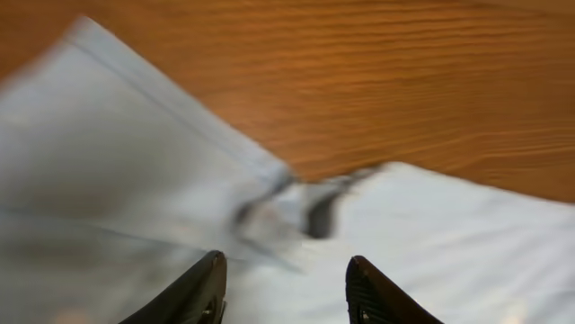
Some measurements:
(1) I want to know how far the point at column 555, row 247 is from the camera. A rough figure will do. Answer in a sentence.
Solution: The distance from the camera to the point at column 555, row 247 is 292 mm.
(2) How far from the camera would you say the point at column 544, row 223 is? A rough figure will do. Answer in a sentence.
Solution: The point at column 544, row 223 sits 289 mm from the camera.
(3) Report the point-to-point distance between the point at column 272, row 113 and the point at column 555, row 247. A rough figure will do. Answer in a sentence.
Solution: The direct distance between the point at column 272, row 113 and the point at column 555, row 247 works out to 320 mm.
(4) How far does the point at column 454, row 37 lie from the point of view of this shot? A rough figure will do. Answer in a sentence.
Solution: In camera coordinates, the point at column 454, row 37 has a depth of 271 mm.
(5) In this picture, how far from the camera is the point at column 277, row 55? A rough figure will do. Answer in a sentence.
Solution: The camera is separated from the point at column 277, row 55 by 195 mm.
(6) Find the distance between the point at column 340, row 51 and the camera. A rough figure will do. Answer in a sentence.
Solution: The point at column 340, row 51 has a depth from the camera of 217 mm.
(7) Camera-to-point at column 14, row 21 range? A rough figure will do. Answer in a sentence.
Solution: The range from the camera to the point at column 14, row 21 is 142 mm.
